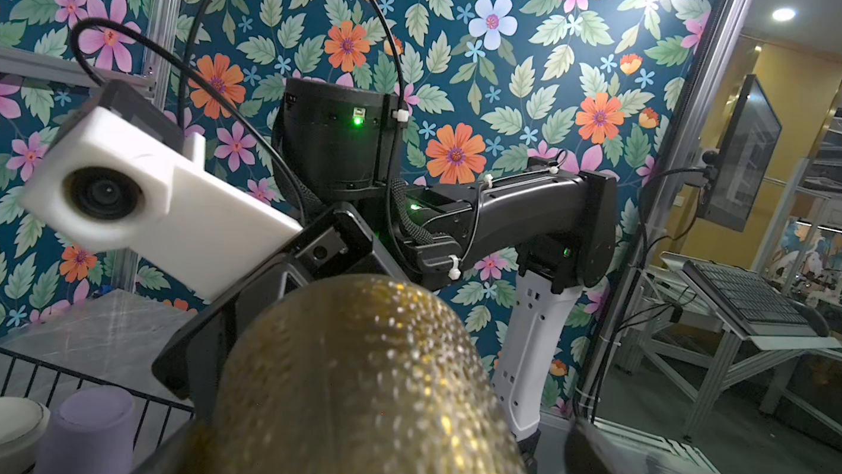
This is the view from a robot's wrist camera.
Operator: By how much, and which way, is the lilac tumbler at <83, 462> off to the side of the gripper (mm)? Digits only. Positive means right.
Robot: -255
Operator: how much further does the gripper need to advance to be level with the lilac tumbler at <83, 462>
[mm] Digits only.
Robot: 143
